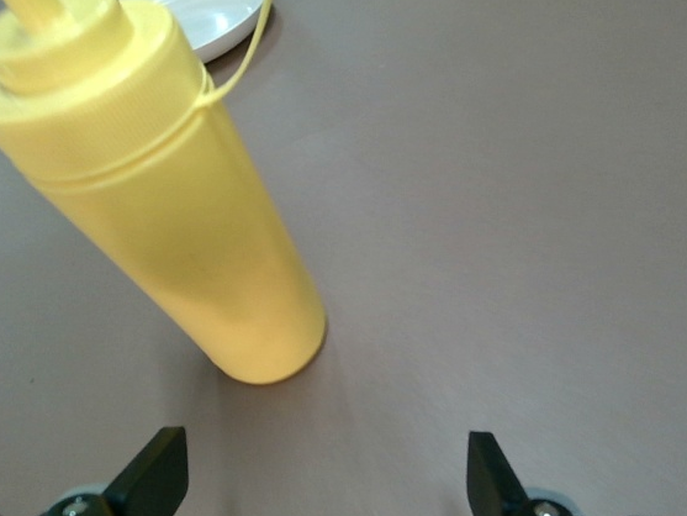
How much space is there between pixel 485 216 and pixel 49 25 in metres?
0.214

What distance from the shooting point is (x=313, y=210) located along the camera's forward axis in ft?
0.993

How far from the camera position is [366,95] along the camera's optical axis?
1.188 feet

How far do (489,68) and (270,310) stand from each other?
261 mm

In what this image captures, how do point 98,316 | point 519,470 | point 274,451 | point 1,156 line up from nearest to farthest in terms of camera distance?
1. point 519,470
2. point 274,451
3. point 98,316
4. point 1,156

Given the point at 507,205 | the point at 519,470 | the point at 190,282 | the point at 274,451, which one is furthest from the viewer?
the point at 507,205

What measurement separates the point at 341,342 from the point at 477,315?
0.070 meters

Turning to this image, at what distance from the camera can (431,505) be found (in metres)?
0.188

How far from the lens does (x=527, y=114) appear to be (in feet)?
1.007

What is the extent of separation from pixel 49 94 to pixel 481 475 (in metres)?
0.141

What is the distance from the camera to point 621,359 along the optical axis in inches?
7.95

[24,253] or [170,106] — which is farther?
[24,253]

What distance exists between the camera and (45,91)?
0.110 m

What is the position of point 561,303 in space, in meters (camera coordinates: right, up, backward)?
(0.105, -0.022, -0.224)

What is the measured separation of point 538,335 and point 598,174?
109mm

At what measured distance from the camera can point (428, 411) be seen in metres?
0.210

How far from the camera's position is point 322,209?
11.87 inches

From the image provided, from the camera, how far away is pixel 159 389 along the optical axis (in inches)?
9.94

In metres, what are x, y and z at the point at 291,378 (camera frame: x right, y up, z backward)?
(-0.026, -0.060, -0.237)

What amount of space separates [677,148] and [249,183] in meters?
0.245

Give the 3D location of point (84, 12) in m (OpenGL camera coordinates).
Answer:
(-0.062, 0.059, -0.117)

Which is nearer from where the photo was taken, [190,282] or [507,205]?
[190,282]

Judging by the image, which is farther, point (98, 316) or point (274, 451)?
point (98, 316)
